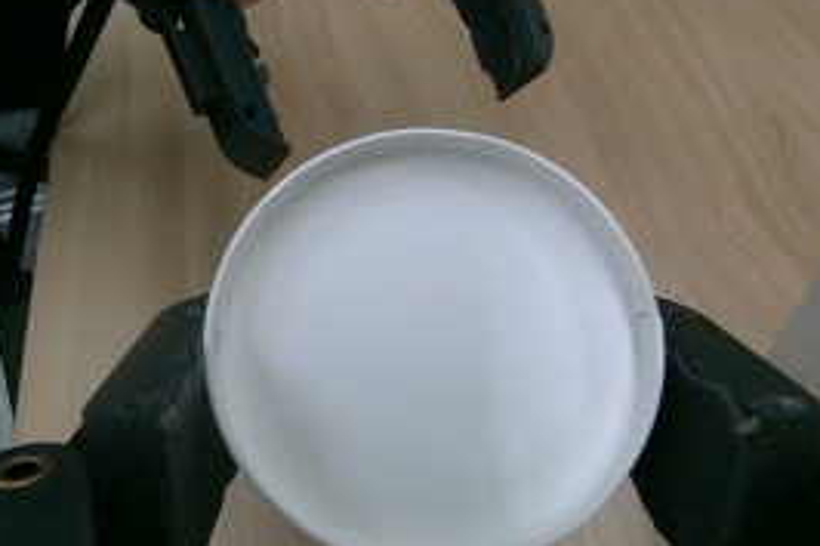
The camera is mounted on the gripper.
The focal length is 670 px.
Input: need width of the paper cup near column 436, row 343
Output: 5.3 cm
